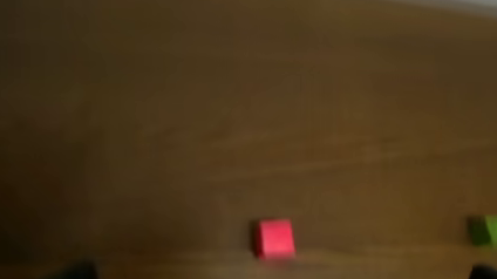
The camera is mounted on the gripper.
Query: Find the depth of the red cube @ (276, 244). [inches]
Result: Approximately 13in
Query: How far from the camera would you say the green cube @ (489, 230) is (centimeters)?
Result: Approximately 38cm
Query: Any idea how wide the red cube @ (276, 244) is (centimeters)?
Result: Approximately 3cm
